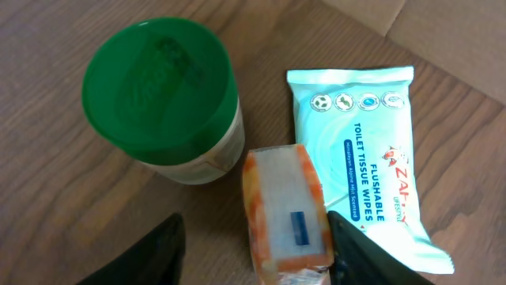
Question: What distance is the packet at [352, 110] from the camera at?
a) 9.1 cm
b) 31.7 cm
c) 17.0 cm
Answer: c)

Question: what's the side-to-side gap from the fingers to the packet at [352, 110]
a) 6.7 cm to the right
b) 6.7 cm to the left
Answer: a)

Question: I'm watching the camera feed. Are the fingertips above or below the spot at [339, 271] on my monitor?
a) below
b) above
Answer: b)

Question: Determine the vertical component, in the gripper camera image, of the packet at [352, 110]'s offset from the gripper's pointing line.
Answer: 1.9 cm up.

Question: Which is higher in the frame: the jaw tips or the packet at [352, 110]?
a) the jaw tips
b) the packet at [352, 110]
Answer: b)

